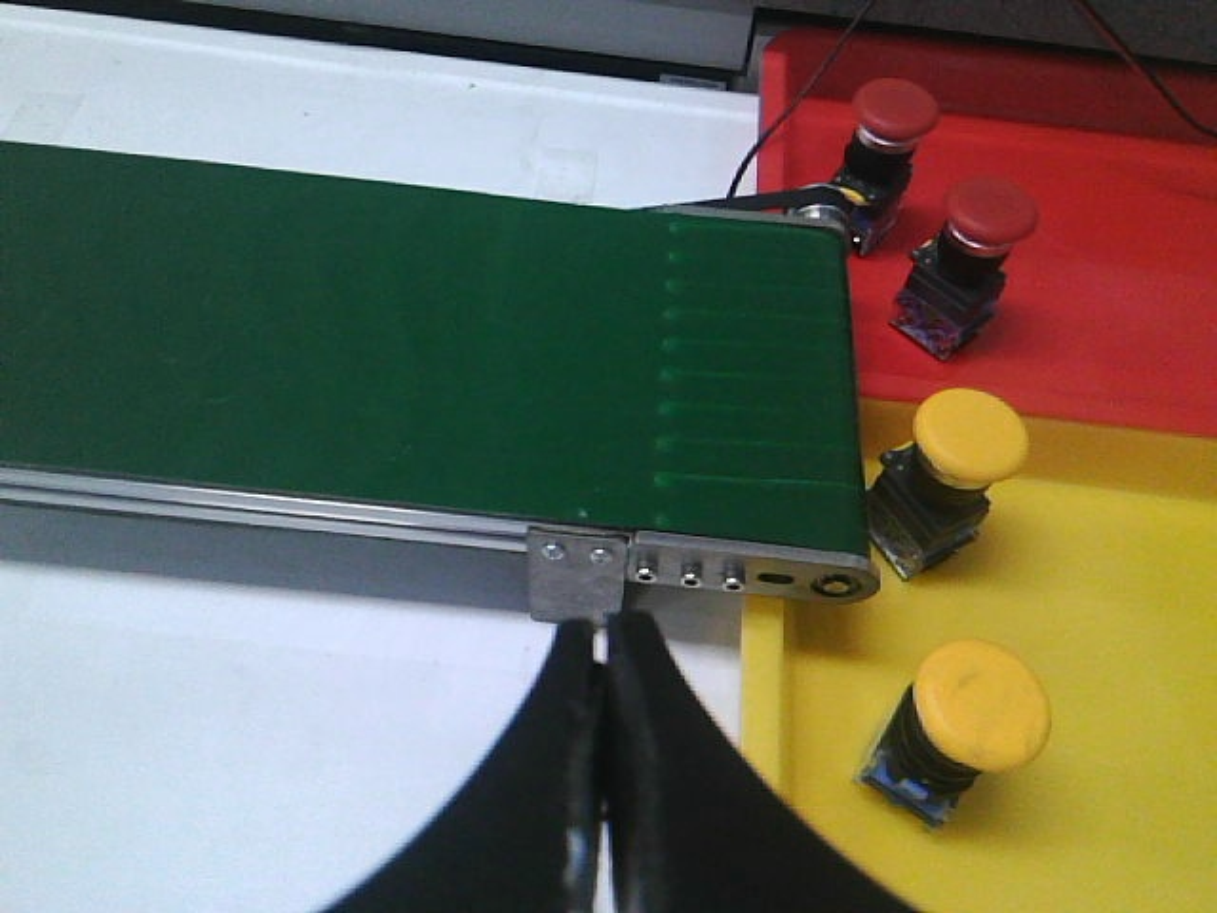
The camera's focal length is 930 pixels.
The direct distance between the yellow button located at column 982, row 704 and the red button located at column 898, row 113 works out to 10 inches.
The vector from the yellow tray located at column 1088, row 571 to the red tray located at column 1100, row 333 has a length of 5 inches.
